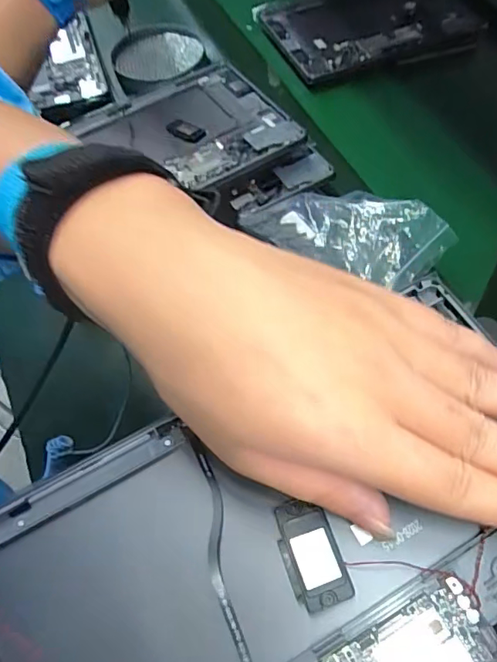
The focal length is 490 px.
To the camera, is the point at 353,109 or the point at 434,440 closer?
the point at 434,440

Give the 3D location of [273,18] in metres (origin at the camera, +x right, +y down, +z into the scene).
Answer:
(0.047, -0.393, 0.702)

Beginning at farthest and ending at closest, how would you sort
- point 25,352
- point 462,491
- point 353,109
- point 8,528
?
point 353,109 → point 25,352 → point 8,528 → point 462,491

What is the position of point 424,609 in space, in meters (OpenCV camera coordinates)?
(0.061, 0.097, 0.148)

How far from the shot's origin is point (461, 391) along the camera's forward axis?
150 mm

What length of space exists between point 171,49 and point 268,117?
9.85 inches

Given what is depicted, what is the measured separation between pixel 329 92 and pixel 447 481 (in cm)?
58.8

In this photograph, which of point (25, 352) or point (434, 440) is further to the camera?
point (25, 352)

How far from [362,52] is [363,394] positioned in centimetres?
64.8

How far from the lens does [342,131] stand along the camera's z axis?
0.604 metres

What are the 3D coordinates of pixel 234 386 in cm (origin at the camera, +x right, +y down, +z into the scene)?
(-0.2, 1.8, 14.4)

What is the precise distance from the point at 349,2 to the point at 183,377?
72.1 centimetres

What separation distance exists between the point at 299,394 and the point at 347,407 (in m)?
0.014

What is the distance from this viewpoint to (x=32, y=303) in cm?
47.9

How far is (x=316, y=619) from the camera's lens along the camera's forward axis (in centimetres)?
15.7

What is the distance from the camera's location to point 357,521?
0.518 feet

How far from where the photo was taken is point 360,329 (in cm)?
14.8

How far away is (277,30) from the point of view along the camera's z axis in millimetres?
682

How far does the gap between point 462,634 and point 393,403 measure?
0.275 feet

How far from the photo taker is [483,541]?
15.5 centimetres

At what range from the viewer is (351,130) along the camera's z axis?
0.599m

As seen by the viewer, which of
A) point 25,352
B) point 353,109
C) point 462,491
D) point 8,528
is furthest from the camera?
point 353,109
